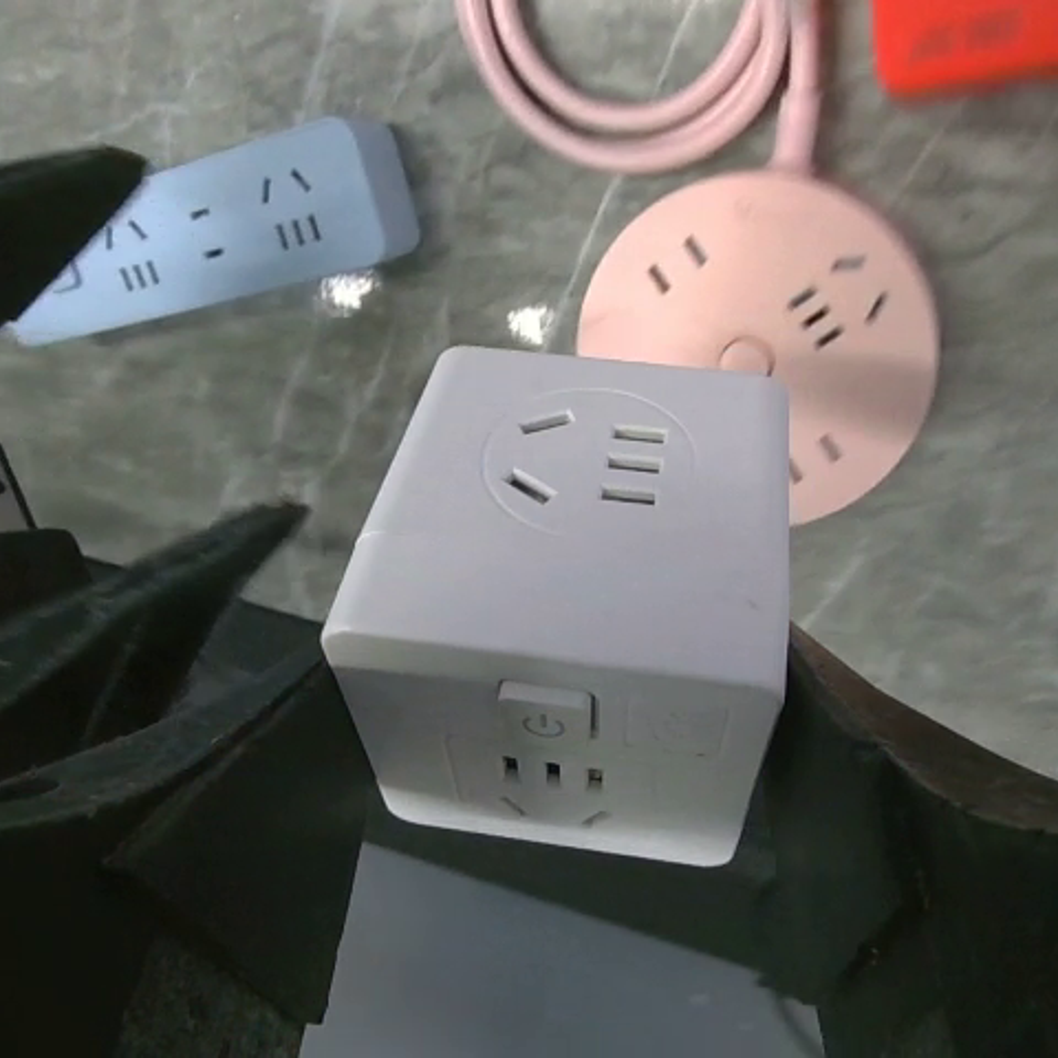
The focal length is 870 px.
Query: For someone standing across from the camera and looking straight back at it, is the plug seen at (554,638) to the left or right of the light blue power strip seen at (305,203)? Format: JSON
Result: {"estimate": "left"}
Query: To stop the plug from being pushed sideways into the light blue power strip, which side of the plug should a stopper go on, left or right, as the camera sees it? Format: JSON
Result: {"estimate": "left"}
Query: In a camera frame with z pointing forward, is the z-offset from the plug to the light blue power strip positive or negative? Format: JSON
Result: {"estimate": "positive"}
